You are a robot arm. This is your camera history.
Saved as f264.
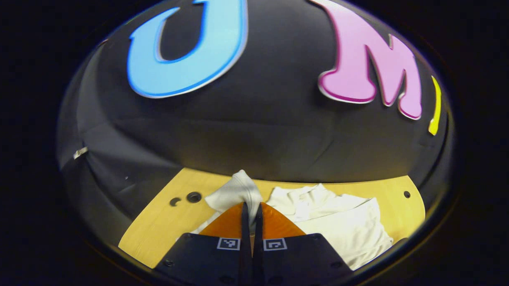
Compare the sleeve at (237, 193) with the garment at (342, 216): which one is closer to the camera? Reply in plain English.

Of the garment at (342, 216) and the sleeve at (237, 193), the one nearer the lens is the sleeve.

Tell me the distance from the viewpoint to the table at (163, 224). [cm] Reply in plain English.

From where the picture was taken, the table at (163, 224) is about 23.2 centimetres away.

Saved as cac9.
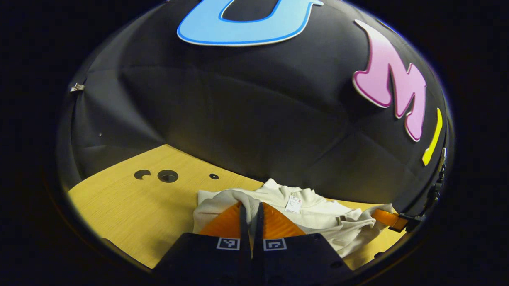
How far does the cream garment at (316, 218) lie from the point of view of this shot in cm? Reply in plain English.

The distance from the camera to the cream garment at (316, 218) comes out to 24.7 centimetres.

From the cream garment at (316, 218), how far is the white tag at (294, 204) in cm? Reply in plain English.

The cream garment at (316, 218) and the white tag at (294, 204) sit about 7.4 centimetres from each other.

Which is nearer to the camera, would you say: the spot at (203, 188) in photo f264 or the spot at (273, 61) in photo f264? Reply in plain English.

Comparing how far the spot at (203, 188) in photo f264 and the spot at (273, 61) in photo f264 are from the camera, the nearer is the spot at (273, 61) in photo f264.

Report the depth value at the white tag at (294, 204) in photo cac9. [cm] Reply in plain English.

The camera sees the white tag at (294, 204) in photo cac9 at a depth of 28.4 centimetres.

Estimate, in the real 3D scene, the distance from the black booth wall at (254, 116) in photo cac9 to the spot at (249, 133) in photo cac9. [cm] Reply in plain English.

Measured in 3D, the distance from the black booth wall at (254, 116) in photo cac9 to the spot at (249, 133) in photo cac9 is 4.2 centimetres.

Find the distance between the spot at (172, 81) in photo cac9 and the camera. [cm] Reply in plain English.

The spot at (172, 81) in photo cac9 sits 22.6 centimetres from the camera.

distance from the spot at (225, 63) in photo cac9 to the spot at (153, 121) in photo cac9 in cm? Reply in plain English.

The segment joining the spot at (225, 63) in photo cac9 and the spot at (153, 121) in photo cac9 has a length of 29.5 centimetres.

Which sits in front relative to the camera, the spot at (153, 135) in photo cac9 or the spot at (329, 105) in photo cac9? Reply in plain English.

Comparing the spot at (153, 135) in photo cac9 and the spot at (329, 105) in photo cac9, the smaller distance from the camera belongs to the spot at (329, 105) in photo cac9.

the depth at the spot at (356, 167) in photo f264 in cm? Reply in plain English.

The spot at (356, 167) in photo f264 has a depth from the camera of 27.4 centimetres.

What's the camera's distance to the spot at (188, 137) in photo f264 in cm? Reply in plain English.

The depth of the spot at (188, 137) in photo f264 is 29.2 centimetres.

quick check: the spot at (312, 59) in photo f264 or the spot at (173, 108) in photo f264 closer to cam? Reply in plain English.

The spot at (312, 59) in photo f264 and the spot at (173, 108) in photo f264 differ in depth, and the closer of them is the spot at (312, 59) in photo f264.

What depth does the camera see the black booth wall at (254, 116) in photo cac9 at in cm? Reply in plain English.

The range from the camera to the black booth wall at (254, 116) in photo cac9 is 24.0 centimetres.

